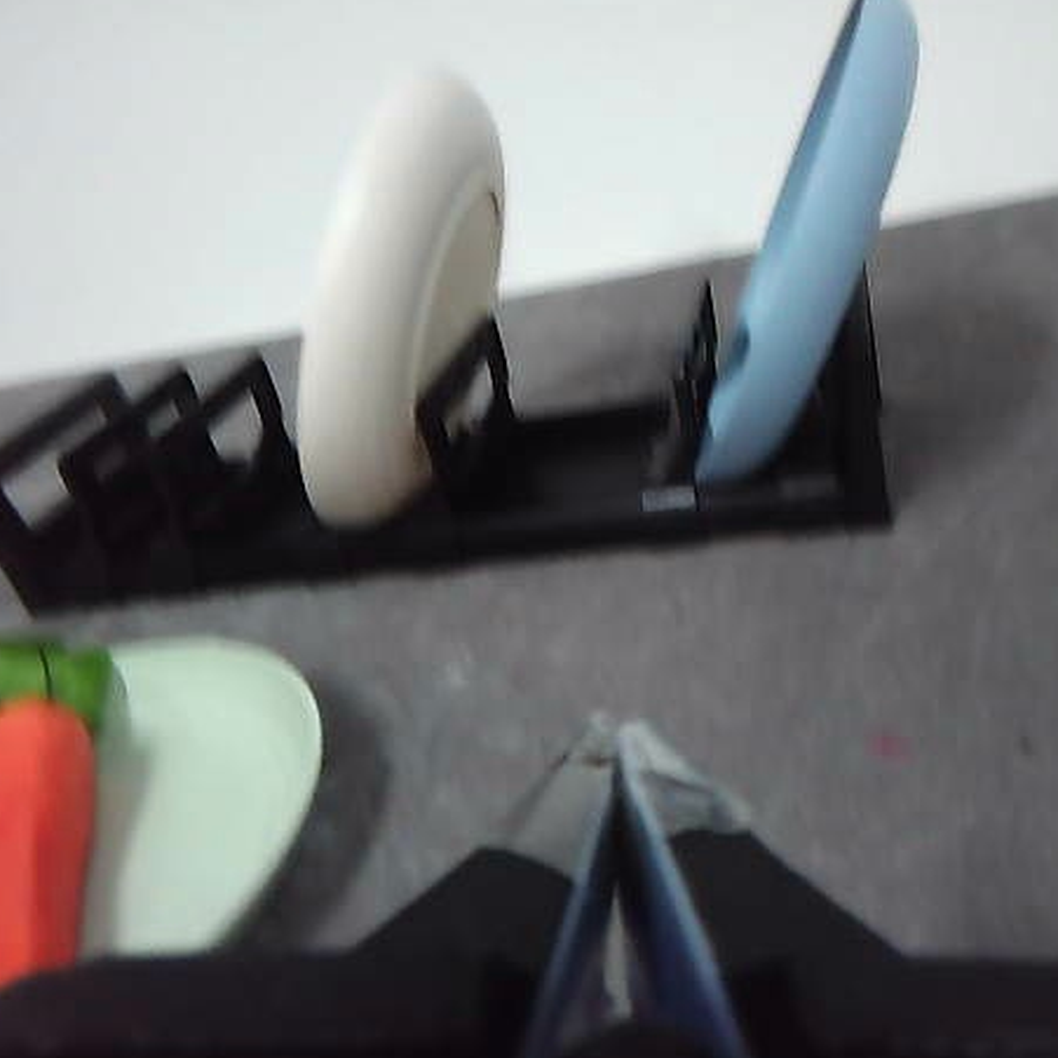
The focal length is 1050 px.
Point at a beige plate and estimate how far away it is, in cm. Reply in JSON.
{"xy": [395, 294], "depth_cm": 37.5}
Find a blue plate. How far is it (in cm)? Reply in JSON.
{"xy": [812, 221], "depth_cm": 34.5}
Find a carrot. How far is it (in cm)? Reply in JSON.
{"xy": [22, 838], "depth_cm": 30.9}
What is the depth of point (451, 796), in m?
0.332
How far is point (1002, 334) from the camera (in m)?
0.527
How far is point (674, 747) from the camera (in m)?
0.327
